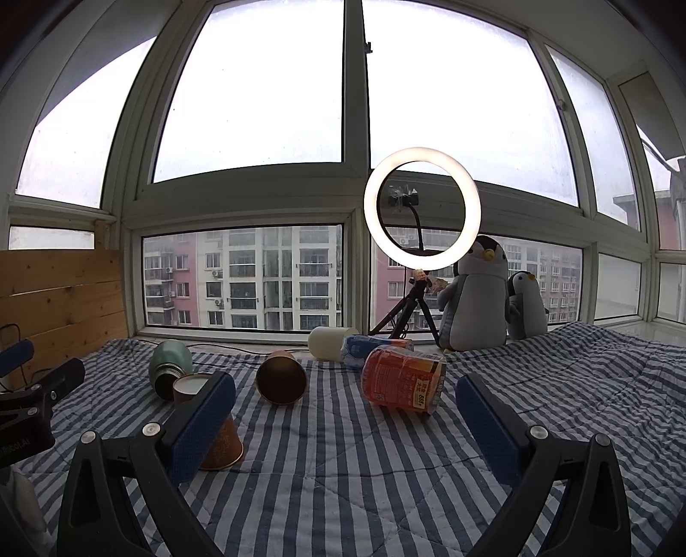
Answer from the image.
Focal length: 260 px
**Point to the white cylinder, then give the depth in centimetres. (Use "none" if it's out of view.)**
(x=332, y=342), 53.8 centimetres

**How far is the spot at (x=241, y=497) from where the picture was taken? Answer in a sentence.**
Measured from the camera, the spot at (x=241, y=497) is 17.1 centimetres away.

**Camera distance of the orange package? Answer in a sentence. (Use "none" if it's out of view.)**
From the viewpoint of this photo, the orange package is 31.2 centimetres away.

